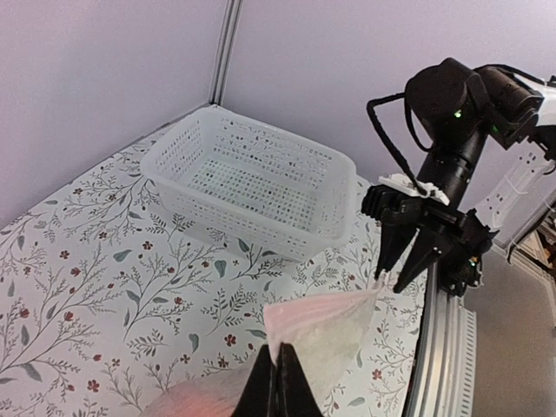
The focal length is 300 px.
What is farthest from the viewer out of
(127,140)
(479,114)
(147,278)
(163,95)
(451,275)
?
(163,95)

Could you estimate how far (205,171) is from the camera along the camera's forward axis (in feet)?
2.002

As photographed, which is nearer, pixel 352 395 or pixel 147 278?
pixel 352 395

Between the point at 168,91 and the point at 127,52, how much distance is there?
190 millimetres

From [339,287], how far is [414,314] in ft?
0.523

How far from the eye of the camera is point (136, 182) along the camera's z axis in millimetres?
536

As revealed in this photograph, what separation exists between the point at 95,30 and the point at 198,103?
0.450 meters

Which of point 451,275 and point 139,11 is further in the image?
point 451,275

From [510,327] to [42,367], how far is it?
2.924ft

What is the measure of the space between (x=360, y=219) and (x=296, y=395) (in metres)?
0.599

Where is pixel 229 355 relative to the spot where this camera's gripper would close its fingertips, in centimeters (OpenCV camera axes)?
(-6.2, 15.0, 26.5)

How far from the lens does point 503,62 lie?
0.503 m

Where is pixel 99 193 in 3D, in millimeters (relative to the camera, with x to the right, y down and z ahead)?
(-332, -22, 491)

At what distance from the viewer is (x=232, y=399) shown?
317 mm

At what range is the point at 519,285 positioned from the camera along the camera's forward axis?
2.036 feet

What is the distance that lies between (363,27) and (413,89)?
0.498 meters

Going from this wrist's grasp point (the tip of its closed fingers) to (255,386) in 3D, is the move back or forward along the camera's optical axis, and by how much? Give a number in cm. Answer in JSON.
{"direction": "back", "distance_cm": 2.7}

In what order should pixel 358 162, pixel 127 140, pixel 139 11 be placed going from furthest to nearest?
pixel 358 162, pixel 127 140, pixel 139 11

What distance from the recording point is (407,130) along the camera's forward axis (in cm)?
69.9

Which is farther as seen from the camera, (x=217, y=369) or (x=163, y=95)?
(x=163, y=95)

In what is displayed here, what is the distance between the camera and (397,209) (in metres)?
0.214

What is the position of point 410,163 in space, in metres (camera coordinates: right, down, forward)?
(0.367, -0.112, 0.746)

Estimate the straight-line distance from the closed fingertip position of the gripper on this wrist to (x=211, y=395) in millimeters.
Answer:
300

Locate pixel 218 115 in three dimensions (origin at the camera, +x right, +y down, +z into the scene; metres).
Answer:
(-0.121, -0.190, 0.600)

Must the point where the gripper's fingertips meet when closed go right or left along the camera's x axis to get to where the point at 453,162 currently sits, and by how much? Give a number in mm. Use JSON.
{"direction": "right", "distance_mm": 179}

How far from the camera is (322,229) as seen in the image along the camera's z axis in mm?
536

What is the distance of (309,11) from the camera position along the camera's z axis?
2.084 ft
